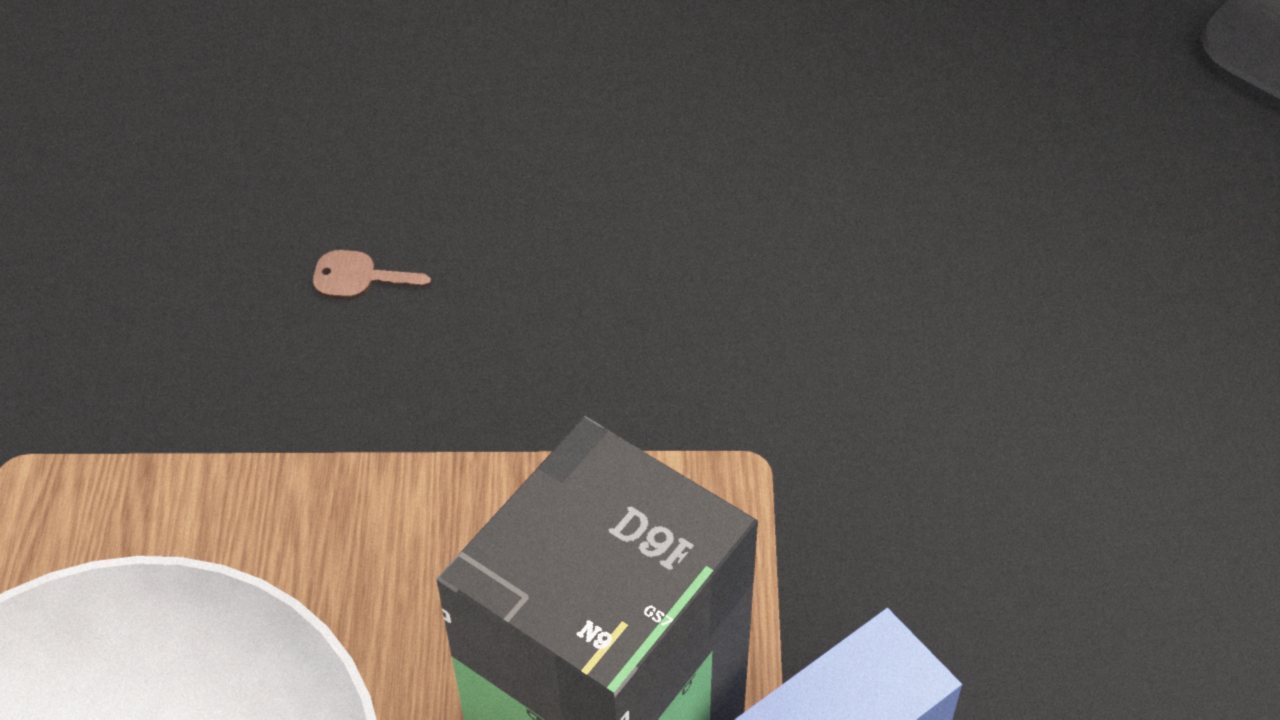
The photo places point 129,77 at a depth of 85 cm.
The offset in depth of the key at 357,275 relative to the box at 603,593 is 24 cm.
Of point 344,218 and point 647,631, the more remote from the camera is point 344,218.
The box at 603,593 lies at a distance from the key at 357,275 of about 28 cm.
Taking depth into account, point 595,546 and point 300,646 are 15 cm apart.
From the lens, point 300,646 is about 64 cm away.
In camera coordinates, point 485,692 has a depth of 59 cm.
